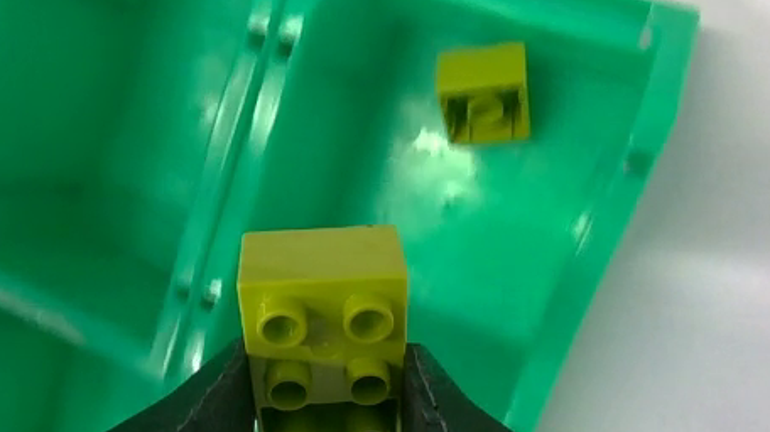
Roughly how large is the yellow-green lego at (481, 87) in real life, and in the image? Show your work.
Actual span ≈ 3.5 cm
Edges: (479, 48), (486, 142)
Span in the image = sqrt((486 - 479)^2 + (142 - 48)^2) = 94 px
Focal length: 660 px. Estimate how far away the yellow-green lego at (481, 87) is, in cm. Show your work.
Depth = focal length * actual span / span in the image = 660 * 3.5 / 94 = 24.6 cm
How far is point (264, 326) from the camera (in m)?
0.130
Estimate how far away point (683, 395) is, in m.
0.263
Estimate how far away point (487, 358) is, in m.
0.279
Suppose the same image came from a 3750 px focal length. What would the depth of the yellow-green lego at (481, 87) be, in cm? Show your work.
Depth = focal length * actual span / span in the image = 3750 * 3.5 / 94 = 139.6 cm
